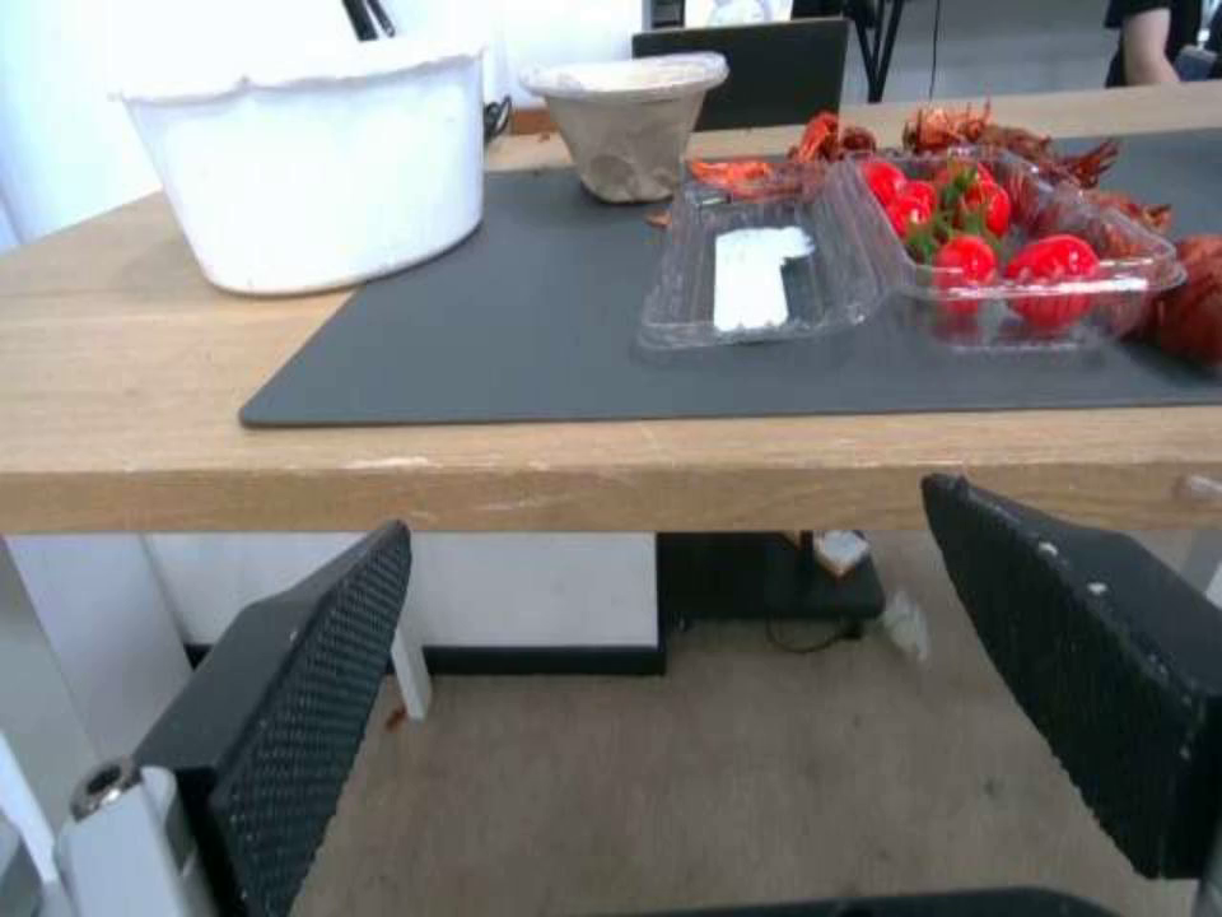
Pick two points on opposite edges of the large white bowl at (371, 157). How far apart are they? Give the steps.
Actual size ≈ 18.7 cm
Opposite edges: (170, 203), (483, 132)
Size in the image = √((483 - 170)² + (203 - 132)²) = 321 px
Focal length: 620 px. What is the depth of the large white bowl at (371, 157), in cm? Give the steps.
Distance = focal length × actual size / size in the image = 620 × 18.7 / 321 = 36.1 cm
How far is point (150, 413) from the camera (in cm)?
27.5
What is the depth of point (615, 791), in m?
0.965
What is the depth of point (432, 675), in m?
1.161
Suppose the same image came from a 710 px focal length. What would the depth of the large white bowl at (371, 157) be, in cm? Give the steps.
Distance = focal length × actual size / size in the image = 710 × 18.7 / 321 = 41.4 cm
